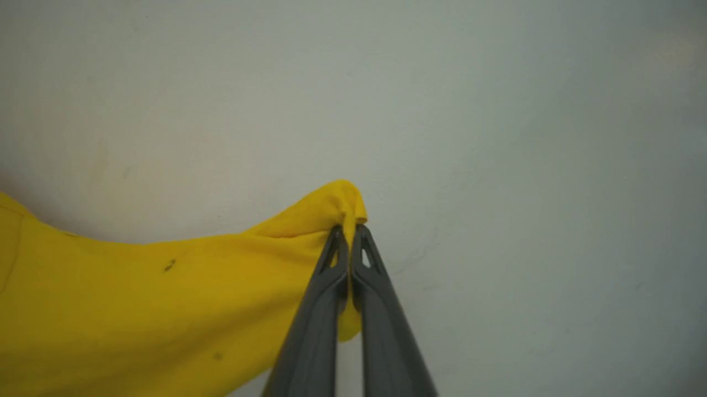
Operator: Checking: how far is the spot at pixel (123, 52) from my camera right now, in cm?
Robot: About 14.8 cm.
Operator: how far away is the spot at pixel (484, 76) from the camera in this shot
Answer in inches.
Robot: About 6.6 in.
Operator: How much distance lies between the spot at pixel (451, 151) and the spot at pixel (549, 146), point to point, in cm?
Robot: About 6.9 cm.
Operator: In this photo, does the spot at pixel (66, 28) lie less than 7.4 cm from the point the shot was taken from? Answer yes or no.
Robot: No.
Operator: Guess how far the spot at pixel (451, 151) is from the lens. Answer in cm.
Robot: About 17.9 cm.
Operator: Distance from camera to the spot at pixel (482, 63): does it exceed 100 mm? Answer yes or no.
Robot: Yes.
